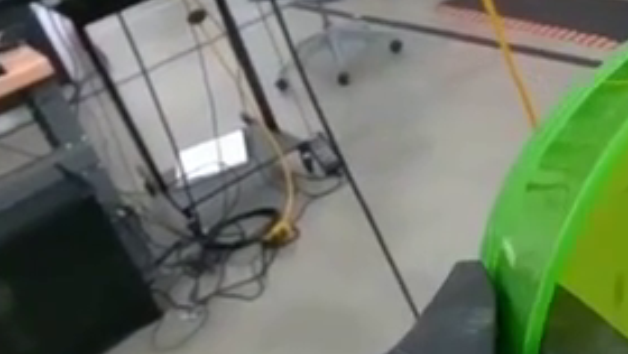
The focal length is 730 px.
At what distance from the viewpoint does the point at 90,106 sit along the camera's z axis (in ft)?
9.376

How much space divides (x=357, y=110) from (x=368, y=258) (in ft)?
3.787

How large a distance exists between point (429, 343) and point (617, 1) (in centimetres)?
380.7

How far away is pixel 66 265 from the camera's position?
221.9 centimetres

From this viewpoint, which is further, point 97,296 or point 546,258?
point 97,296

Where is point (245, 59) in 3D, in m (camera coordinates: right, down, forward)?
(-0.248, -0.453, 2.884)

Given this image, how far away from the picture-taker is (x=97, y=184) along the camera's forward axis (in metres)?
2.361

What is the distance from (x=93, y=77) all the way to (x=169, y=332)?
1.058 meters

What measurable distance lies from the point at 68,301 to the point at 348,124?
1431 mm

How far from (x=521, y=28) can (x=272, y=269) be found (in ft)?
6.384

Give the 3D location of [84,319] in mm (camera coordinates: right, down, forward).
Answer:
(-663, 422, 2293)

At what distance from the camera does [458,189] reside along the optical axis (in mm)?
2488

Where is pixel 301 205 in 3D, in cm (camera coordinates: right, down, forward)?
(-3.3, 10.4, 274.0)

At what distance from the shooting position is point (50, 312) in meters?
2.230

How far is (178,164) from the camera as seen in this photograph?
2.983m

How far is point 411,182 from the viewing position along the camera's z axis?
263.7 centimetres

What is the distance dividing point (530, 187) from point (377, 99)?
3.283 m

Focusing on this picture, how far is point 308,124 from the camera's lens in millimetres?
3156

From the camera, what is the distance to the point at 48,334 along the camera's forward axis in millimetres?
2248
